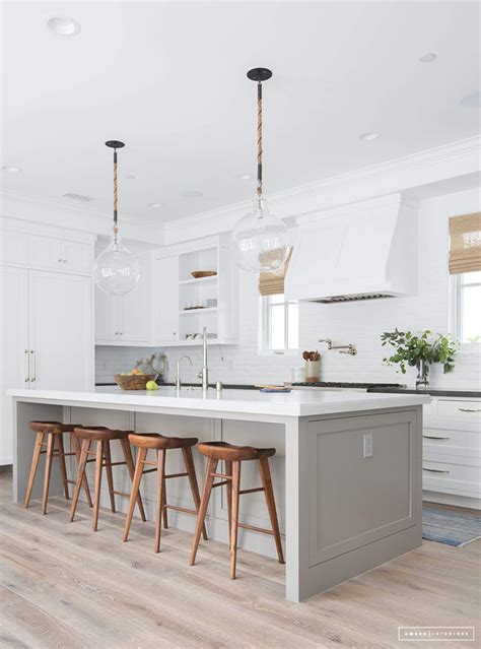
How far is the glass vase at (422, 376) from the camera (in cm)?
527.0
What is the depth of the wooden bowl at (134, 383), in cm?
460.5
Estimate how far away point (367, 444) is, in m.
3.244
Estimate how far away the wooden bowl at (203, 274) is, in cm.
738.5
